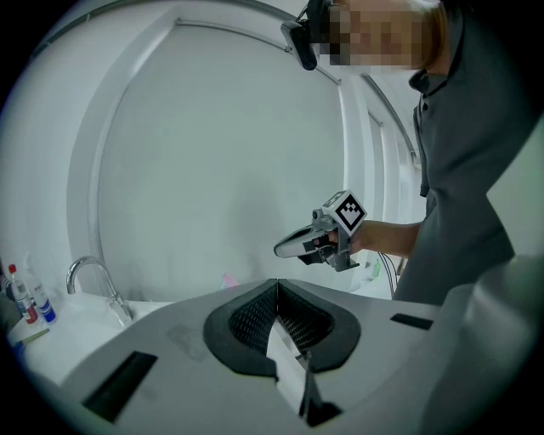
Q: Is the camera more than 50 cm away from the point at [325, 197]? True or false?
A: True
Q: Quick check: how far is the point at [364, 134] from the point at [237, 108]? Tell me briefly.
A: I get 99.0 cm.
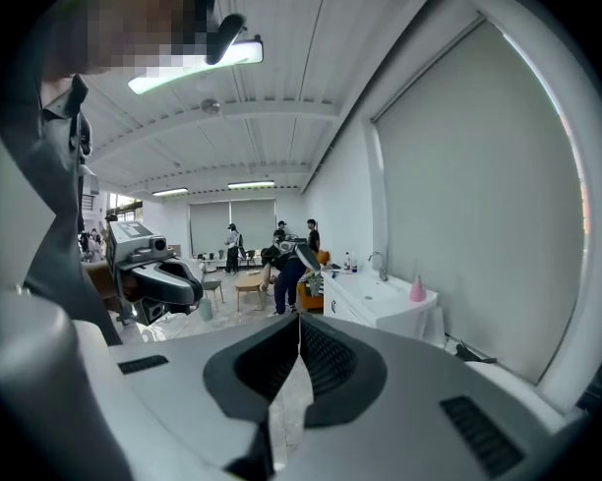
Q: Is the camera more than 800 cm away from the point at [214, 208]? True or false?
A: False
Q: Quick check: how far is the point at [411, 208] from the point at [214, 208]? Tell me briefly.
A: I get 489.2 cm.
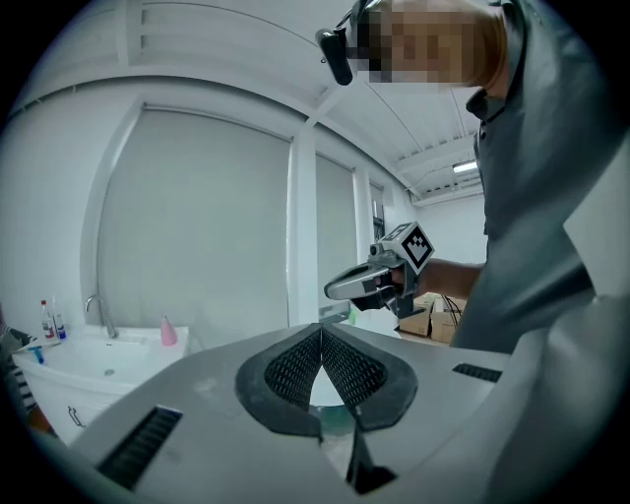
Q: Is the camera more than 200 cm away from the point at [244, 278]? True or false?
A: False
Q: Quick check: how far is the point at [435, 181] from the point at [334, 122]? Tell me briefly.
A: I get 266.9 cm.
